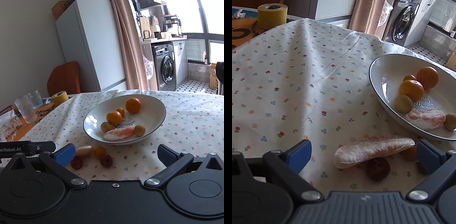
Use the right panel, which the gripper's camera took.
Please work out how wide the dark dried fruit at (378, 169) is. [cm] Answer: The physical width of the dark dried fruit at (378, 169) comes out to 2.7cm.
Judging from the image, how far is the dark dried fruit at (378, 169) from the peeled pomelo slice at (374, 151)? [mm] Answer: In the real scene, the dark dried fruit at (378, 169) and the peeled pomelo slice at (374, 151) are separated by 20mm, point to point.
